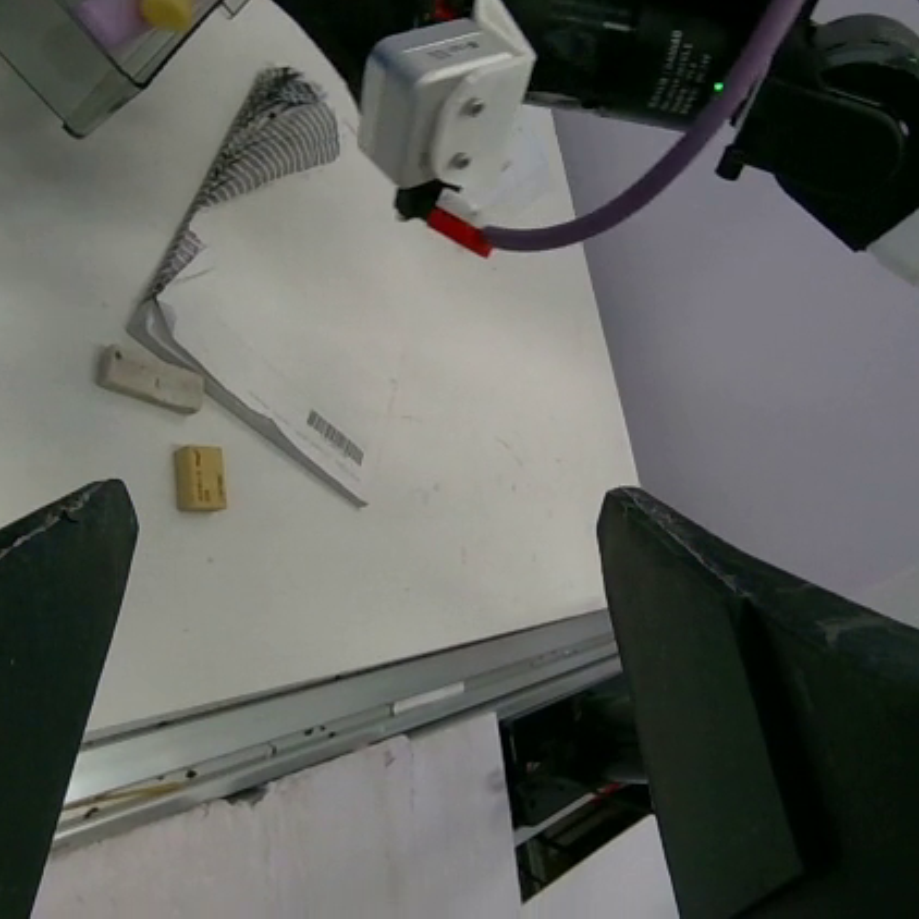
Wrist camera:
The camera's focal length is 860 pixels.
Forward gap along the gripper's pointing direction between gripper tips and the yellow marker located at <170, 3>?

~300 mm

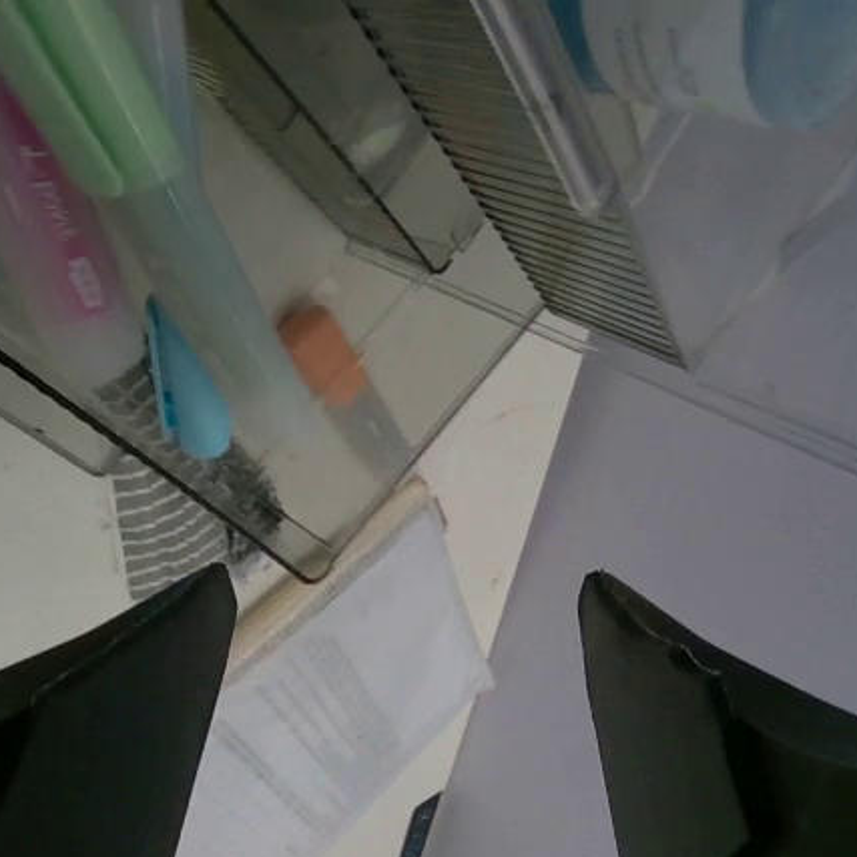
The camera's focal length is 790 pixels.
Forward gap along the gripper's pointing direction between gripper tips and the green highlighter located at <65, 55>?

~63 mm

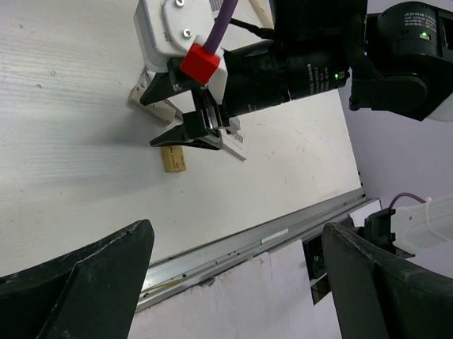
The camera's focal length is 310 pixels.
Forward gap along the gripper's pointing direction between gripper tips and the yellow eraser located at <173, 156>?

~181 mm

